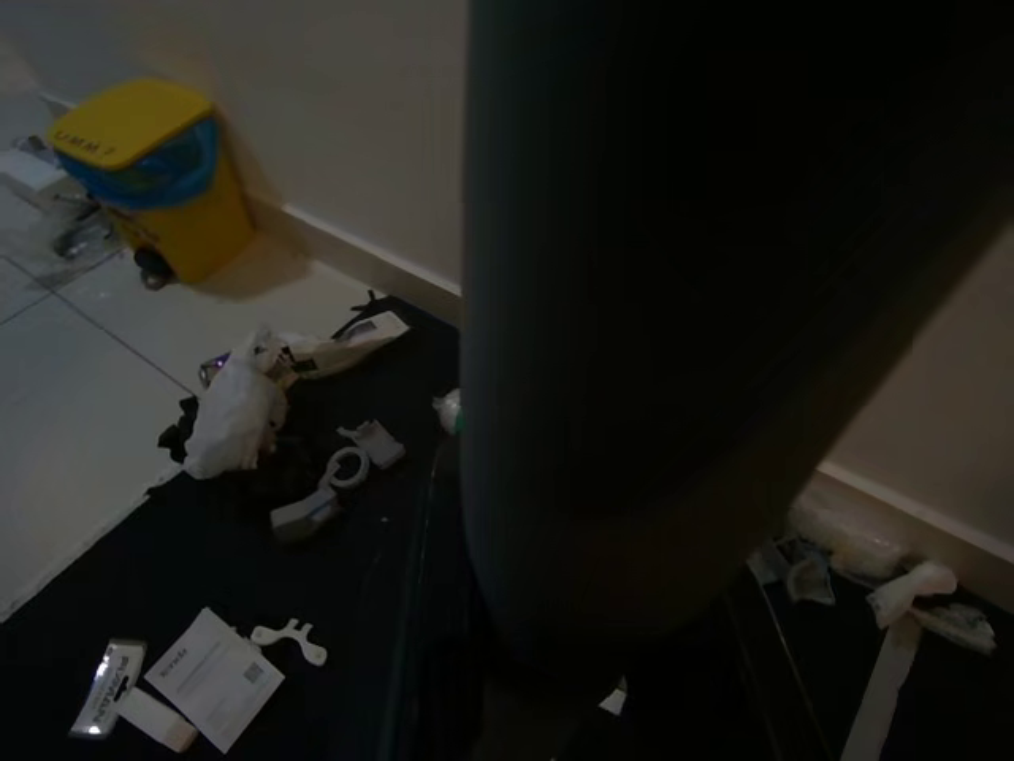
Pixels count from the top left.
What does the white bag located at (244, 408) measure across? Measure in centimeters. 9.0cm.
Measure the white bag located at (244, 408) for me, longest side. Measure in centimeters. 16.5cm.
